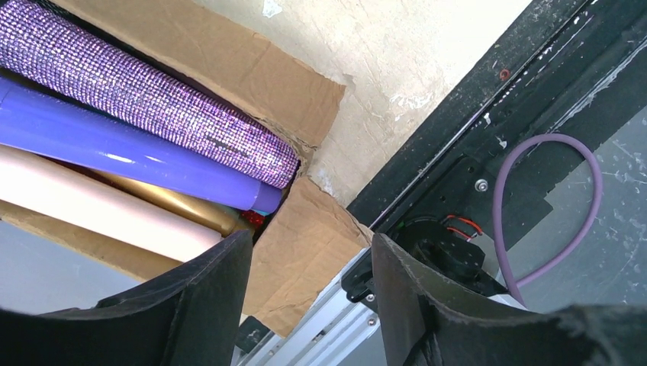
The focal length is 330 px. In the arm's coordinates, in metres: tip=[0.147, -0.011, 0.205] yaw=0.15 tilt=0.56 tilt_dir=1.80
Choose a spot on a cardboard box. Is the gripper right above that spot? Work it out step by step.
Cardboard box: at (225, 57)
Where the gripper would land: (320, 198)
Gap right in the image ≈ -0.061 m
Gap up in the image ≈ 0.084 m
Image right, in the arm's axes = (cos(yaw), sin(yaw)) = (cos(0.15), sin(0.15)) = (0.989, 0.149)
Image up, in the arm's axes = (-sin(yaw), cos(yaw)) = (-0.149, 0.989)
Move = gap right × image right + gap up × image up = -0.061 × (0.989, 0.149) + 0.084 × (-0.149, 0.989) = (-0.073, 0.074) m
Target = tip + move = (0.147, -0.011) + (-0.073, 0.074) = (0.074, 0.063) m
Distance to move = √((-0.073)² + 0.074²) = 0.104 m
Lined up (within 0.02 m)? 0.104 ≥ 0.02, so no
